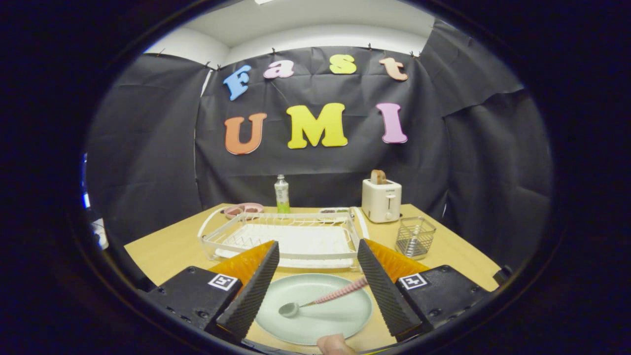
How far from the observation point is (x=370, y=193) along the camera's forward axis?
600 mm

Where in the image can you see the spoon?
[320,301]

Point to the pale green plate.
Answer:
(325,320)

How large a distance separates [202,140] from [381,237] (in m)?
1.275

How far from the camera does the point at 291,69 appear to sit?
2.748 feet

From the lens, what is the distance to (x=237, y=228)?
0.505 metres

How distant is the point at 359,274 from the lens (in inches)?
11.16

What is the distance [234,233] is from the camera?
454 mm

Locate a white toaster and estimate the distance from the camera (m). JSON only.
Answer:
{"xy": [381, 200], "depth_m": 0.558}

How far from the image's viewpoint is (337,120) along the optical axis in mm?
877

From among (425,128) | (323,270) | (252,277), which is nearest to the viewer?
(252,277)

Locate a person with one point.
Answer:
[334,344]

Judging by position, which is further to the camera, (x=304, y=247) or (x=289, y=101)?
(x=289, y=101)

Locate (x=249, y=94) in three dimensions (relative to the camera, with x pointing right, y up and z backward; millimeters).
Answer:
(-494, 694, -864)

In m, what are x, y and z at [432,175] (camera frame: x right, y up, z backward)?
(0.726, 0.044, -0.843)

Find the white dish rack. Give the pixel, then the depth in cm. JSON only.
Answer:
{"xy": [281, 237], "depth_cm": 45.9}

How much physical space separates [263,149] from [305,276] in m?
0.831

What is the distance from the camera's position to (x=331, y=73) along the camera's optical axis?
0.838m

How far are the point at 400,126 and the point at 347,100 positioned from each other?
1.244 ft

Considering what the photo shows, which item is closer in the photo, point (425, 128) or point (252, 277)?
point (252, 277)

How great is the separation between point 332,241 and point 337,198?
1.598 feet

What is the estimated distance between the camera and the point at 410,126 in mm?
841

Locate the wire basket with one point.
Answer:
[415,237]
